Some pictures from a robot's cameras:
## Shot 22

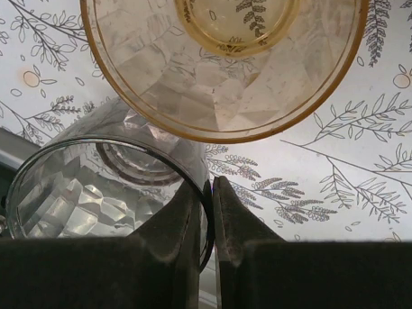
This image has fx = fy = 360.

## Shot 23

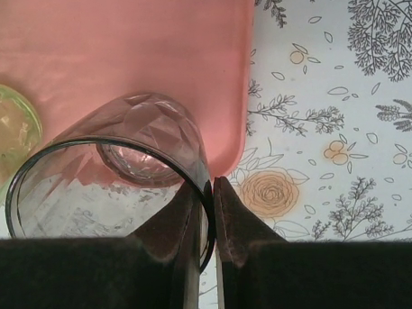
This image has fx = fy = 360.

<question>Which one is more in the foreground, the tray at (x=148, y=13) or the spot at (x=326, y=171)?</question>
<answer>Going with the tray at (x=148, y=13).</answer>
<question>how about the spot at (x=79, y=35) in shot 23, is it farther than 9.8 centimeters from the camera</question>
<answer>Yep.</answer>
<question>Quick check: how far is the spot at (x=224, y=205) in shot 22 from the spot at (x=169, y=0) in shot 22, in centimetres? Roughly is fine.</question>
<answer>That's roughly 10 centimeters.</answer>
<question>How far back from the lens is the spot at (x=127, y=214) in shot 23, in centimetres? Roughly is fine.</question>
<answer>Its depth is about 17 centimeters.</answer>
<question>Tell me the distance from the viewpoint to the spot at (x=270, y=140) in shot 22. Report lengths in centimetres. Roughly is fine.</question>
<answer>19 centimeters, roughly.</answer>
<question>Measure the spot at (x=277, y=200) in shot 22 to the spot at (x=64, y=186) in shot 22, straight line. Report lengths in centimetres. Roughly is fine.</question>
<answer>Straight line: 12 centimeters.</answer>
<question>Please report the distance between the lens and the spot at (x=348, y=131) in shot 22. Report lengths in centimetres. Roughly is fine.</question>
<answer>18 centimeters.</answer>
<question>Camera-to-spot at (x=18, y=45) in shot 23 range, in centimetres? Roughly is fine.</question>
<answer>I'd say 20 centimeters.</answer>
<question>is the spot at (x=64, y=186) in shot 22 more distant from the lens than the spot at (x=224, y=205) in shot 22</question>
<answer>Yep.</answer>
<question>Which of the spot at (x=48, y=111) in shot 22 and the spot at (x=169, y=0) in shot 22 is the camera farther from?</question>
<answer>The spot at (x=48, y=111) in shot 22 is further away.</answer>
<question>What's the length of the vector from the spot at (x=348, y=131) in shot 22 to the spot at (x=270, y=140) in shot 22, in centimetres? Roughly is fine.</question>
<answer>4 centimeters</answer>
